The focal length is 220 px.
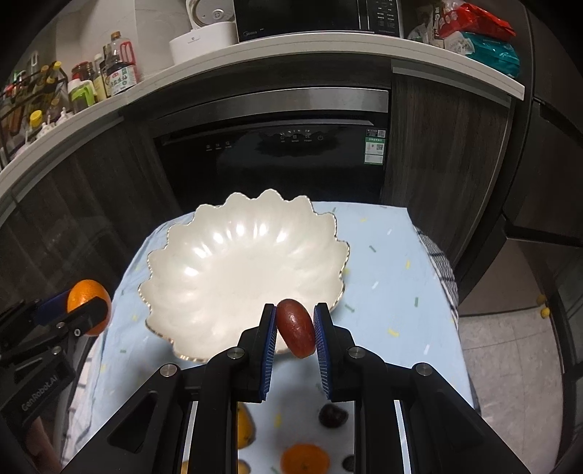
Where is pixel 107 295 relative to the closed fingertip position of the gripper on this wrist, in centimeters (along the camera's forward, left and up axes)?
(0.3, 15.1, 0.0)

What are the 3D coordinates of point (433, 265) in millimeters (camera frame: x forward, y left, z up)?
(299, -213, -23)

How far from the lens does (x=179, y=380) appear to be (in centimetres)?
6.2

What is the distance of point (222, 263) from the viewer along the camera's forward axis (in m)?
0.350

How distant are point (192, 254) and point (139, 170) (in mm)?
377

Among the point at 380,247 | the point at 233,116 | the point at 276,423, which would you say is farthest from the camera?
the point at 233,116

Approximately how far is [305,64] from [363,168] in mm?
262

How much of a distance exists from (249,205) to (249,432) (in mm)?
330

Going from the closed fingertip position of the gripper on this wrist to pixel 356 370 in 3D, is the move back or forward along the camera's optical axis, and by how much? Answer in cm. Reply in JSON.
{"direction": "back", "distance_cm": 5.9}

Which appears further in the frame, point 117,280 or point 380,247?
point 117,280

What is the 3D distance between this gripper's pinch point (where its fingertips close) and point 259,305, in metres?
0.174

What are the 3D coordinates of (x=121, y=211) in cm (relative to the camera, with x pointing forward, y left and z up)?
(44.7, 44.1, 9.9)

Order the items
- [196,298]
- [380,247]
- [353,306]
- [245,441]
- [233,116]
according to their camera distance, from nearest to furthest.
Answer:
[245,441] < [353,306] < [196,298] < [380,247] < [233,116]

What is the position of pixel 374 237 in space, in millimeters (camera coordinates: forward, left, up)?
(362, -134, 22)

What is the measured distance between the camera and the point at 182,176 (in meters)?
0.552

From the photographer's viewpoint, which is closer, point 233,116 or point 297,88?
point 297,88

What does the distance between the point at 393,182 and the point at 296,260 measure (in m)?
0.325

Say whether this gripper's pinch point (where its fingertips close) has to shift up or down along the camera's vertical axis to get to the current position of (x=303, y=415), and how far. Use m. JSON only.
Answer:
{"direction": "down", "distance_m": 0.139}

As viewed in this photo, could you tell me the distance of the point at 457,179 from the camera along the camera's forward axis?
43.0 centimetres

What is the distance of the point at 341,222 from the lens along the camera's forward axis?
0.395m

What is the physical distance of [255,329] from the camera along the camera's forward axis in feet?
0.325

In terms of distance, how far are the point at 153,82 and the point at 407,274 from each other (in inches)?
25.03

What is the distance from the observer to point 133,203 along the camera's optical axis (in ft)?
1.603

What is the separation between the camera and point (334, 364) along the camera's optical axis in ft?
0.246

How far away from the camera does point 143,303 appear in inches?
12.05

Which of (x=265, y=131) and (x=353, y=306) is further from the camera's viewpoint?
(x=265, y=131)

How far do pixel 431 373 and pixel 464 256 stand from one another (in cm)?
74.6
